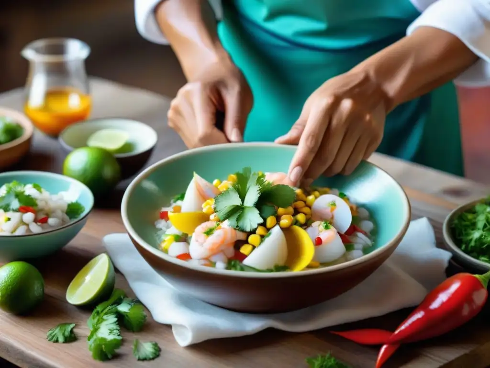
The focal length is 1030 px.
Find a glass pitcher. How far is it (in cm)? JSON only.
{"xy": [57, 83], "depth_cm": 134.3}
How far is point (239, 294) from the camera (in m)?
0.888
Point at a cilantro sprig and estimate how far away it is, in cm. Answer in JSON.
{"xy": [251, 201], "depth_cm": 95.2}
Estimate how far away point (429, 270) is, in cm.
100.0
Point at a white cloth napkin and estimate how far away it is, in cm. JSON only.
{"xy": [343, 308], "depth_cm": 94.3}
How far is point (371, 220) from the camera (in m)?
1.028
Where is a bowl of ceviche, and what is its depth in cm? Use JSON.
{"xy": [261, 227], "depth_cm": 93.4}
